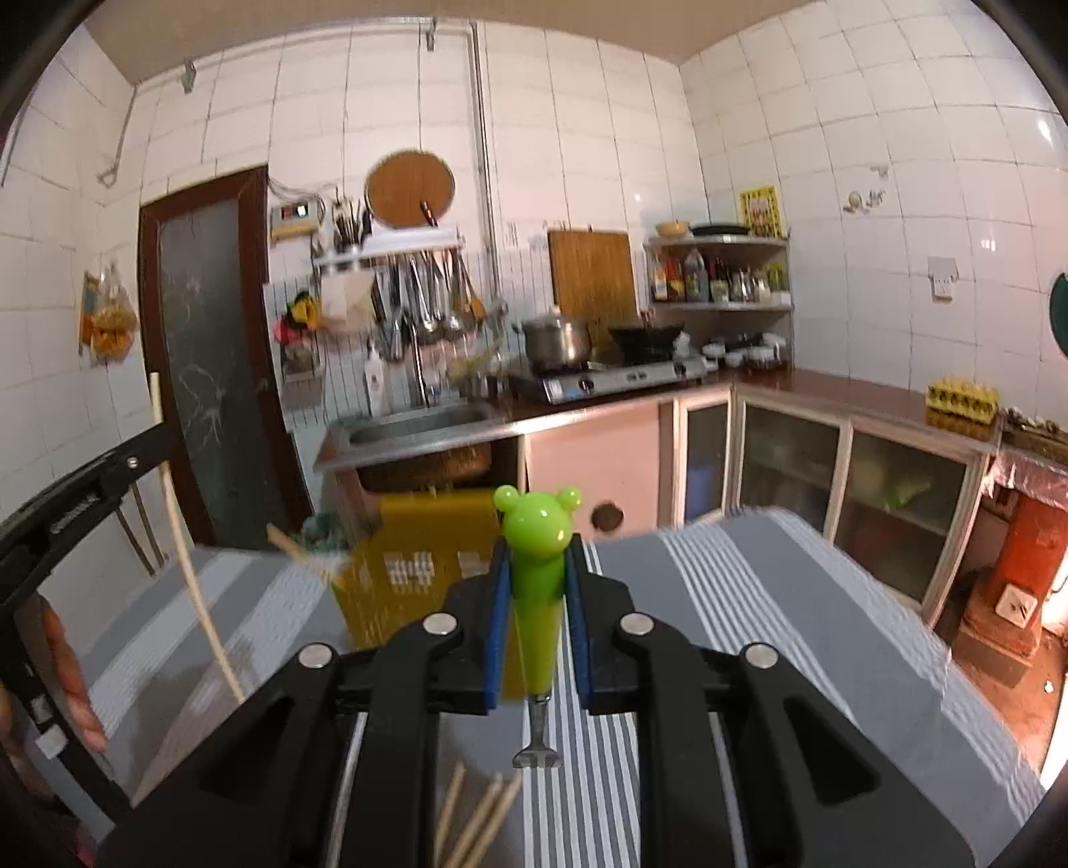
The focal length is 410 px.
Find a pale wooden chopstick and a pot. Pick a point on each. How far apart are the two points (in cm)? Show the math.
Pale wooden chopstick: pixel (461, 770), depth: about 23.3 cm
Pot: pixel (558, 342), depth: about 140.0 cm
Difference in the image plane: about 60.2 cm
Depth difference = 140.0 - 23.3 = 116.7 cm
Total distance = sqrt(difference in the image plane^2 + depth difference^2) = sqrt(60.2^2 + 116.7^2) = 131.3 cm
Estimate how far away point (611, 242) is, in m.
1.80
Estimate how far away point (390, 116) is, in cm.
127.8
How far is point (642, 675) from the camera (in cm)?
6.4
